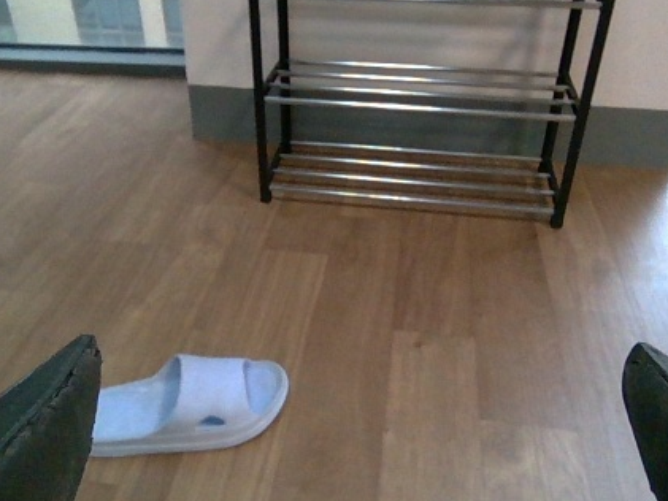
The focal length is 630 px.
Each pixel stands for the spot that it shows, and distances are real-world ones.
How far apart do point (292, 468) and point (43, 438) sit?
0.628 metres

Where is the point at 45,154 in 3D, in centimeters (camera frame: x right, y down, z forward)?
(-58.3, -19.3, 124.2)

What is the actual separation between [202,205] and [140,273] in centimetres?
20.5

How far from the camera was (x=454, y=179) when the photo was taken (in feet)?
3.922

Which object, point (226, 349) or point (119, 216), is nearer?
point (226, 349)

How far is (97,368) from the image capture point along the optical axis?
0.097 metres

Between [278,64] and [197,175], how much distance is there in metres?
0.275

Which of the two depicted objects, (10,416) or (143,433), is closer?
(10,416)

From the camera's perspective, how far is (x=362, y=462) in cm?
67.9

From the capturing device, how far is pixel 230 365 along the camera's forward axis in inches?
29.47

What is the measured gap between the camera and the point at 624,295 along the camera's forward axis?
0.899 meters

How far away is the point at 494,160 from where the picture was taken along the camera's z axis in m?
1.268

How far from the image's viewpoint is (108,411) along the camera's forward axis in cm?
70.9

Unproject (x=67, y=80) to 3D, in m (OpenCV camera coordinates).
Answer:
(-0.695, -0.444, 1.595)

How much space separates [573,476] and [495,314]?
0.245 m

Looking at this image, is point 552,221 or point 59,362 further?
point 552,221

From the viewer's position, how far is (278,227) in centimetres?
103.3
